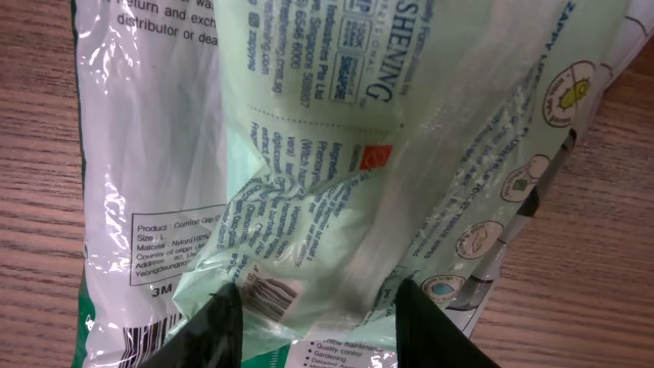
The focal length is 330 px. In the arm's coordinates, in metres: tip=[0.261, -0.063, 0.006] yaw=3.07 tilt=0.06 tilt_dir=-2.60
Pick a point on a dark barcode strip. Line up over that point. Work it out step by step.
Dark barcode strip: at (271, 296)
Going straight down, the gripper lands at: (324, 301)
Error right in the picture ≈ -0.014 m
Error up in the picture ≈ 0.010 m
Picture right, in the arm's axes = (cos(yaw), sin(yaw)) = (cos(3.07), sin(3.07)) = (-0.997, 0.072)
Picture up, in the arm's axes = (-sin(yaw), cos(yaw)) = (-0.072, -0.997)
Move = error right × picture right + error up × picture up = -0.014 × (-0.997, 0.072) + 0.010 × (-0.072, -0.997) = (0.013, -0.011) m
Target = tip + move = (0.261, -0.063) + (0.013, -0.011) = (0.274, -0.074) m
Distance to move = √(0.013² + (-0.011)²) = 0.017 m
Lined up already (within 0.02 m)? 0.017 < 0.02, so yes
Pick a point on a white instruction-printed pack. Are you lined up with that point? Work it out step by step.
White instruction-printed pack: at (323, 141)
Going straight down, the gripper lands at: (324, 301)
Error right in the picture ≈ -0.001 m
Error up in the picture ≈ 0.051 m
Picture right, in the arm's axes = (cos(yaw), sin(yaw)) = (cos(3.07), sin(3.07)) = (-0.997, 0.072)
Picture up, in the arm's axes = (-sin(yaw), cos(yaw)) = (-0.072, -0.997)
Move = error right × picture right + error up × picture up = -0.001 × (-0.997, 0.072) + 0.051 × (-0.072, -0.997) = (-0.003, -0.051) m
Target = tip + move = (0.261, -0.063) + (-0.003, -0.051) = (0.258, -0.114) m
Distance to move = √((-0.003)² + (-0.051)²) = 0.051 m
Lined up (within 0.02 m)? 0.051 ≥ 0.02, so no
